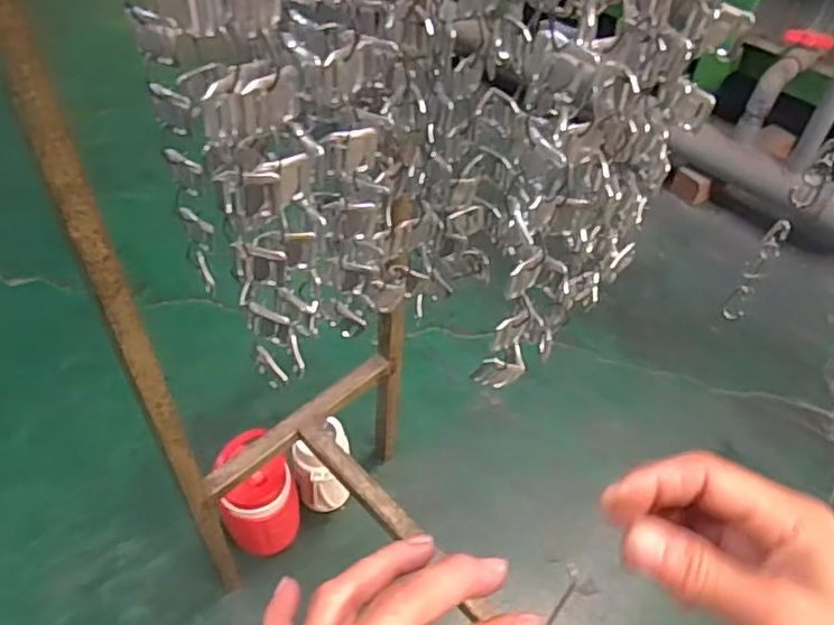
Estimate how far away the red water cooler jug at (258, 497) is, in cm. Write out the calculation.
Edge pixels: (244, 431), (272, 555)
True span ≈ 20.9 cm
Span in the image = √((272 - 244)² + (555 - 431)²) = 127 px
Focal length ≈ 690 px
Depth = focal length · true span / span in the image = 690 · 20.9 / 127 = 113.6 cm
